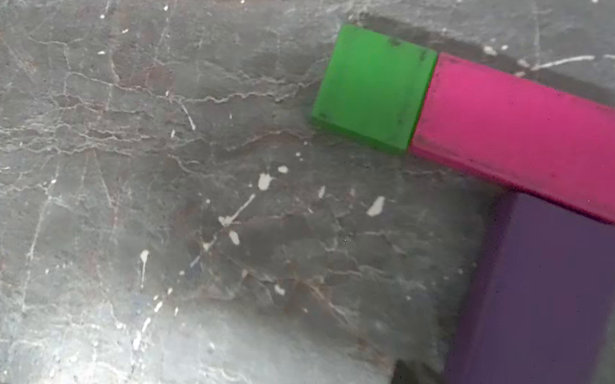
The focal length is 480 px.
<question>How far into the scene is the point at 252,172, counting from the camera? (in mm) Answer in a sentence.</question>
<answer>The depth of the point at 252,172 is 165mm.</answer>
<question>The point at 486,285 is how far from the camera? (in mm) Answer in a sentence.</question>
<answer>Looking through the camera, the point at 486,285 is about 159mm away.</answer>
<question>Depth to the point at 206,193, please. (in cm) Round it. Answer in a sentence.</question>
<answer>From where the picture was taken, the point at 206,193 is about 16cm away.</answer>
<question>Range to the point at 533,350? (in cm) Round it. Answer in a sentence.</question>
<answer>The distance between the lens and the point at 533,350 is 16cm.</answer>
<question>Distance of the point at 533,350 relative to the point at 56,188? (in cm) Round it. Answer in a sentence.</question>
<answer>As the crow flies, the point at 56,188 to the point at 533,350 is 15cm.</answer>
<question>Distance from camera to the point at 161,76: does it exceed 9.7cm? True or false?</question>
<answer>true</answer>
